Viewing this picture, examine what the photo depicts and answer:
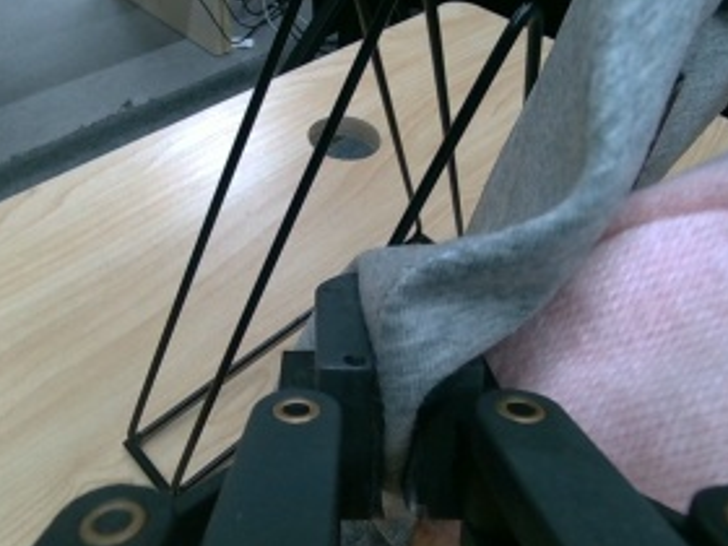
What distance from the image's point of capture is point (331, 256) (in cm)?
30.8

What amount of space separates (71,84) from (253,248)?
1329 millimetres

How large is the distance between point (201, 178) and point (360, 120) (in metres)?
0.12

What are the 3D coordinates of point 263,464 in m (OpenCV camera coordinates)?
(-0.011, 0.021, 0.061)

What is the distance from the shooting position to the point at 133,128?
1280 mm

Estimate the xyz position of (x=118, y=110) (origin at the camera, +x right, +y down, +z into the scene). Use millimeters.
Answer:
(-591, -391, 1313)

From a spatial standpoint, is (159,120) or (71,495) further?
(159,120)

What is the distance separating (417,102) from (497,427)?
378mm

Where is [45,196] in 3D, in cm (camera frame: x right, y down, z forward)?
(-18.4, -4.5, 31.1)

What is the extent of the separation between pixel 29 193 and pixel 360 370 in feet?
1.00

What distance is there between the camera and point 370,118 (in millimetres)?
399

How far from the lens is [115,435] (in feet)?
0.74

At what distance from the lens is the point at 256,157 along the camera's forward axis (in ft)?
1.17

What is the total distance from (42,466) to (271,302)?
0.12 metres

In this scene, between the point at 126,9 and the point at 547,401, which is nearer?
the point at 547,401

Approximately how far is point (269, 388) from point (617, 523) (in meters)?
0.21

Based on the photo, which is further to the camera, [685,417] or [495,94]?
[495,94]

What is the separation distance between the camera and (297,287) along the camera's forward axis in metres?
0.29

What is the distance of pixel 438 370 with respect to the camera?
0.273ft

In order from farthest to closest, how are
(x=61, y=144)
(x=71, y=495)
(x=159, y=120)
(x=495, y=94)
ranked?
(x=159, y=120)
(x=61, y=144)
(x=495, y=94)
(x=71, y=495)

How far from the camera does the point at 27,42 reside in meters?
1.46

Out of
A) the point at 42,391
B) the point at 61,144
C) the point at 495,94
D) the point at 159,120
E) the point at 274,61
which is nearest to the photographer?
the point at 274,61

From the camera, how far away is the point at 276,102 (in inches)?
15.70
